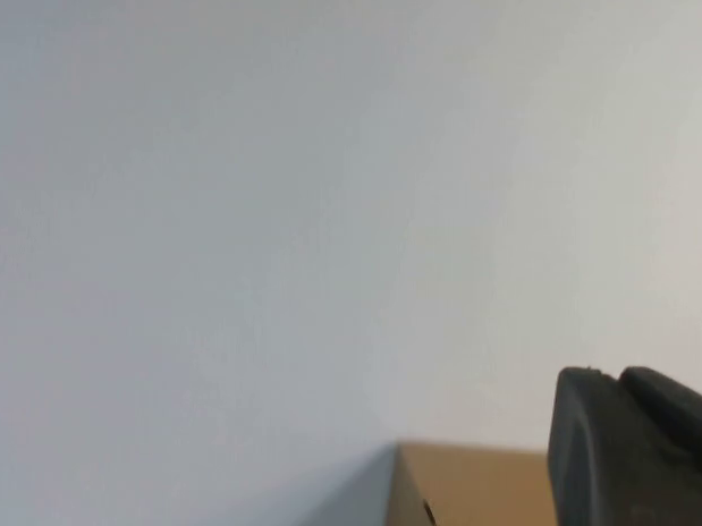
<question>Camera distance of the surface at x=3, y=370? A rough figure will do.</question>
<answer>I'd say 56 cm.</answer>
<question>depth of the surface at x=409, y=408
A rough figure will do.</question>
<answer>63 cm or so.</answer>
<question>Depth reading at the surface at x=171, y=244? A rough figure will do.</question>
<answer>Estimated at 56 cm.</answer>
